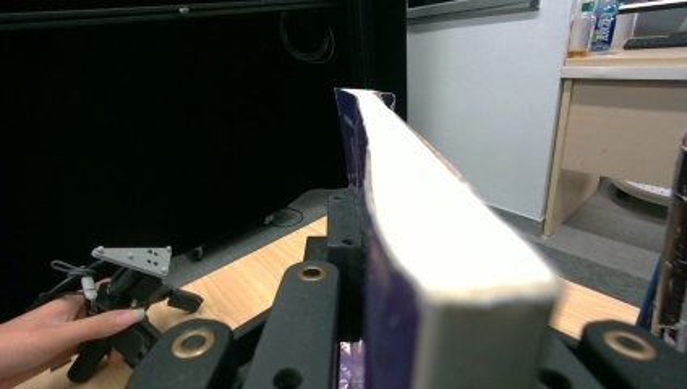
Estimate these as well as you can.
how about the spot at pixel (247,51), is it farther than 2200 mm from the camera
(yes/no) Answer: no
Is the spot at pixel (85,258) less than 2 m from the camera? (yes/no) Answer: yes
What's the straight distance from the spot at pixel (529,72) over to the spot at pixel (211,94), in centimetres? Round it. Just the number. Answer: 121
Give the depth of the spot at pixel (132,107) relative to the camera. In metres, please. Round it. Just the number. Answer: 1.16
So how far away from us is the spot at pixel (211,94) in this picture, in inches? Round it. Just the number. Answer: 52
